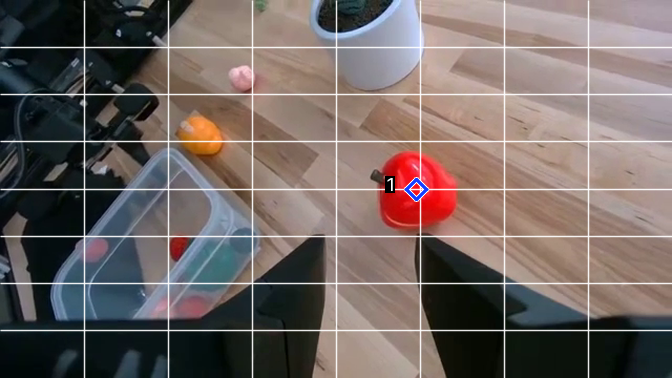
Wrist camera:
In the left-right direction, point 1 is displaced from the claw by 42 mm right.
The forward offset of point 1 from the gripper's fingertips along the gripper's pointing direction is 128 mm.
